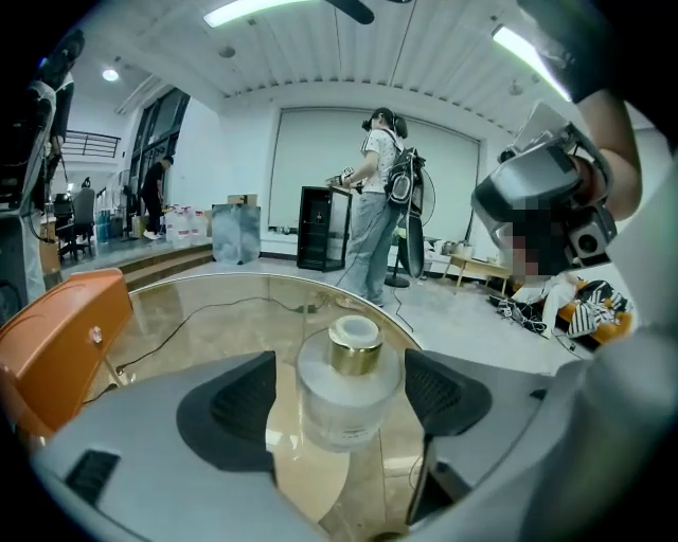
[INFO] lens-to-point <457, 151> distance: 2.01 m
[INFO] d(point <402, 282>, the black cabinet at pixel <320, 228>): 1.28 m
